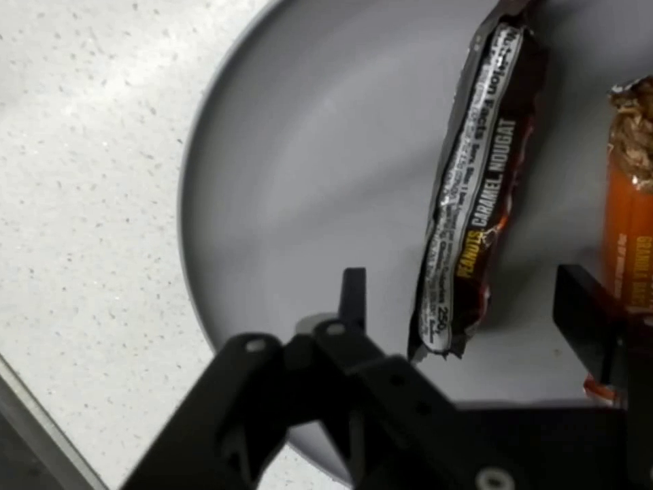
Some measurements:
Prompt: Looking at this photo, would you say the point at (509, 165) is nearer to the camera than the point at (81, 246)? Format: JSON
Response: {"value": true}

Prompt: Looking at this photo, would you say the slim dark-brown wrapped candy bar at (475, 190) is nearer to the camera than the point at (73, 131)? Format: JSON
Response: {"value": true}

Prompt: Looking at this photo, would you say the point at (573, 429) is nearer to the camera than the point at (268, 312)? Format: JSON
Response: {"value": true}

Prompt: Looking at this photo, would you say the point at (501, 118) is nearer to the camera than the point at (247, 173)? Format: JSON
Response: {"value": true}

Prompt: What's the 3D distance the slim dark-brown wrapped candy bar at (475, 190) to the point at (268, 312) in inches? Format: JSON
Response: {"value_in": 4.9}

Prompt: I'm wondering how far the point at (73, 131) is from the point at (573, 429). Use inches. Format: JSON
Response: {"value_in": 9.6}

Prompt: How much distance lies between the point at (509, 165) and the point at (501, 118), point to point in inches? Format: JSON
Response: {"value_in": 0.6}

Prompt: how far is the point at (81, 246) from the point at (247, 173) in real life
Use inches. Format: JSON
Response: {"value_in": 4.6}

